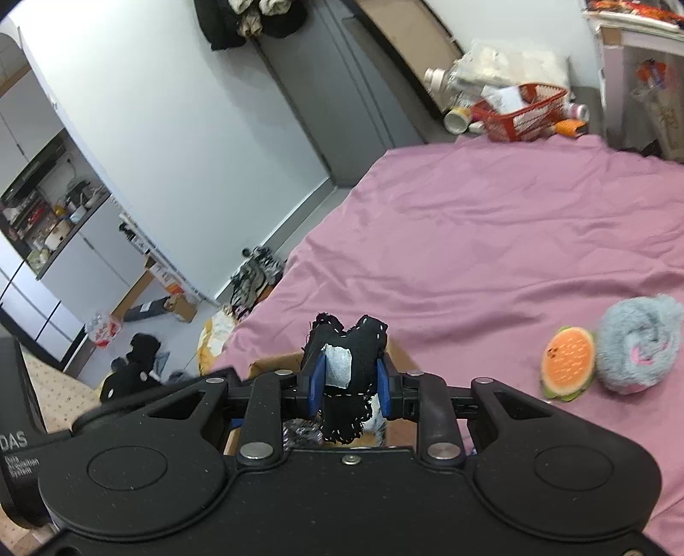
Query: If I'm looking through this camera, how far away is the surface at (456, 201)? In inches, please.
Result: 18.1
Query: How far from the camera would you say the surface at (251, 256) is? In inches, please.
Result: 54.3
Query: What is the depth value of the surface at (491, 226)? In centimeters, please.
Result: 39.7
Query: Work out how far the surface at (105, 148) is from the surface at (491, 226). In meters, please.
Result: 1.328
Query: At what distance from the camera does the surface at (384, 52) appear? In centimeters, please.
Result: 62.0
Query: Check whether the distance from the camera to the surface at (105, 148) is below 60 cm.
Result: No
